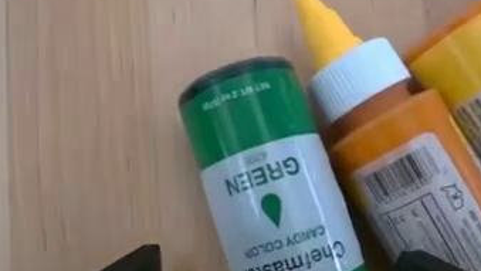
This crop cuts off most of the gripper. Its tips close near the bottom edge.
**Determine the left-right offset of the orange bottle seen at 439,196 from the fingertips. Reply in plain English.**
For the orange bottle seen at 439,196: 35 millimetres to the right.

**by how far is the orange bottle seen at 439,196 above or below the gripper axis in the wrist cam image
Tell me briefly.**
Around 17 millimetres up, I think.

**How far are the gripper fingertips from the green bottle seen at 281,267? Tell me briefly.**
About 6 millimetres straight-line.

